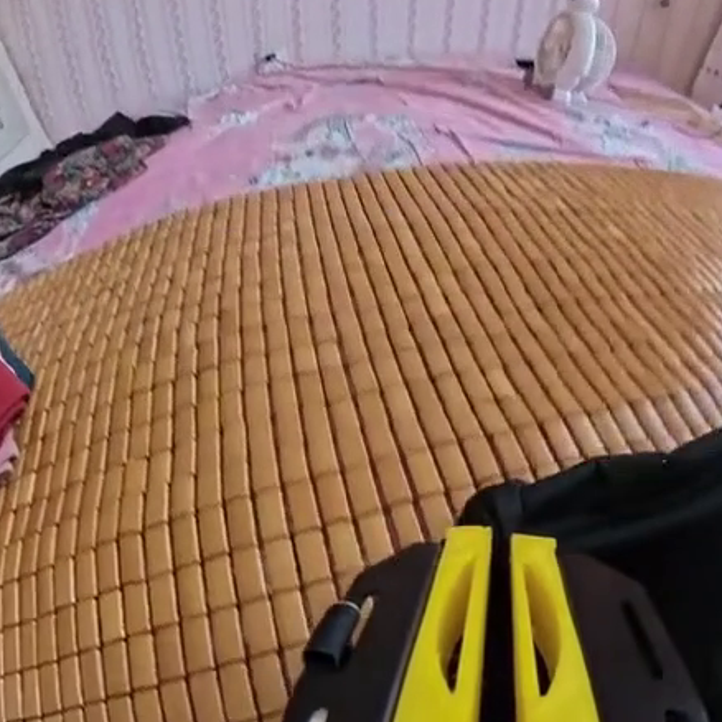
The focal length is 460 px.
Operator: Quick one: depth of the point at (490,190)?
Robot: 83.9 centimetres
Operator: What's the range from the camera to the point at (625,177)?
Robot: 90.7 centimetres
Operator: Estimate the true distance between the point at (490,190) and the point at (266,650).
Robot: 80.5 centimetres
